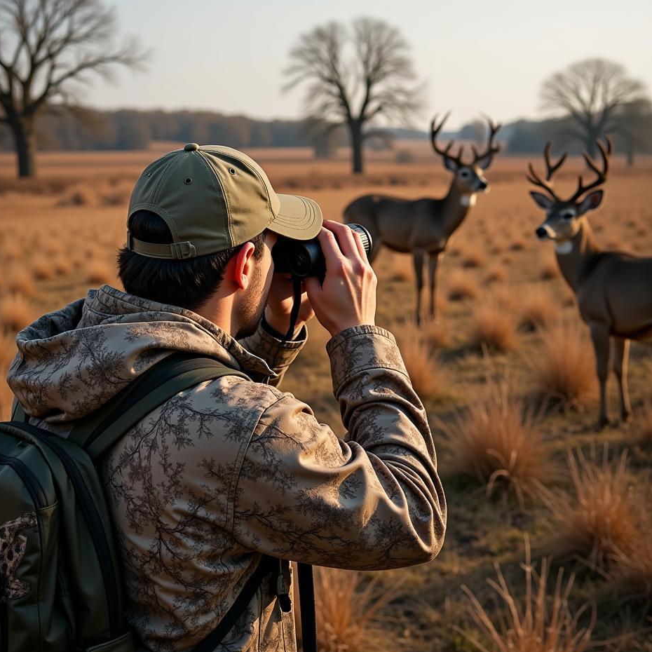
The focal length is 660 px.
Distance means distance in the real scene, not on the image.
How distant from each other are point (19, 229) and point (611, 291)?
51.1 ft

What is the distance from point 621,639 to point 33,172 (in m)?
38.3

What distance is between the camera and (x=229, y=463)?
1168 mm

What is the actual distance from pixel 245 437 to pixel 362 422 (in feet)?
1.08

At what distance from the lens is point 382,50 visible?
49518mm

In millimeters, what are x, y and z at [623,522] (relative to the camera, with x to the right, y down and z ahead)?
(1575, 1040, 3540)

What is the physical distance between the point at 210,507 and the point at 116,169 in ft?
137

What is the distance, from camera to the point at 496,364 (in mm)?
7239

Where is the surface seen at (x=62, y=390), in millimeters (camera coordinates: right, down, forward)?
(-493, 120, 1238)

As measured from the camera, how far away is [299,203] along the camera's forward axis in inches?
65.9

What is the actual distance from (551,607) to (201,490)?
9.07ft

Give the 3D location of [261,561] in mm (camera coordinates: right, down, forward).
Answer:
(-138, 501, 1411)

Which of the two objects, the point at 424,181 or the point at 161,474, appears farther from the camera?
the point at 424,181

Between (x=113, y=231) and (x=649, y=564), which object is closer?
(x=649, y=564)

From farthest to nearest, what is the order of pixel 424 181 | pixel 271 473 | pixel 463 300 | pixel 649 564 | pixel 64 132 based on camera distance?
pixel 64 132 > pixel 424 181 > pixel 463 300 > pixel 649 564 > pixel 271 473

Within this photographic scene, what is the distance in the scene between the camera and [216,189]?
137cm

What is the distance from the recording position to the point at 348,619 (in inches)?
115

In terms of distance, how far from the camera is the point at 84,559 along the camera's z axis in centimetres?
119

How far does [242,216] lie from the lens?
1403 millimetres

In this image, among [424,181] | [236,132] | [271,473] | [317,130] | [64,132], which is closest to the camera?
[271,473]

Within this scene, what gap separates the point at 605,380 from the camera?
17.4 feet

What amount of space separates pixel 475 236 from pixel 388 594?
1562 cm

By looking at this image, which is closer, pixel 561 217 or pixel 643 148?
pixel 561 217
